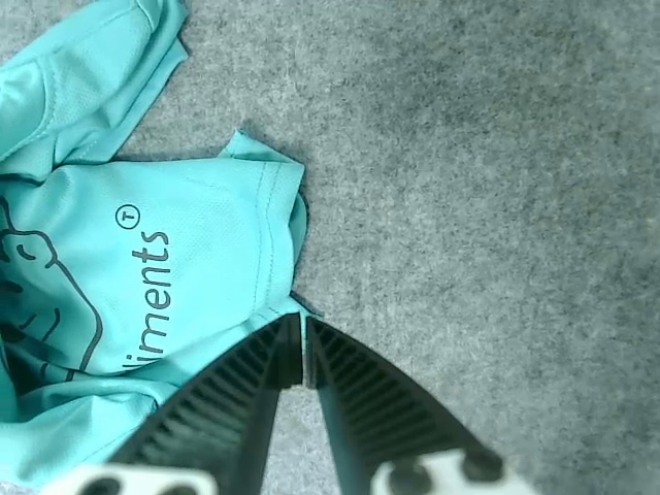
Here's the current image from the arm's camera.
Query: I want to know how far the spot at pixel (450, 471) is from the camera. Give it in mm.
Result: 75 millimetres
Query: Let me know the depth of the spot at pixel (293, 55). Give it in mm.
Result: 209 millimetres
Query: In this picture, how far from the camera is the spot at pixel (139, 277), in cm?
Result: 22.4 centimetres
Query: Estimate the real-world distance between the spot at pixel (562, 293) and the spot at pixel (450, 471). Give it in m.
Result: 0.176 metres
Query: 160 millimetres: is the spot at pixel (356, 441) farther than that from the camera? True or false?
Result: false
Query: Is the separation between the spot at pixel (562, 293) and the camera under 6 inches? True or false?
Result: false
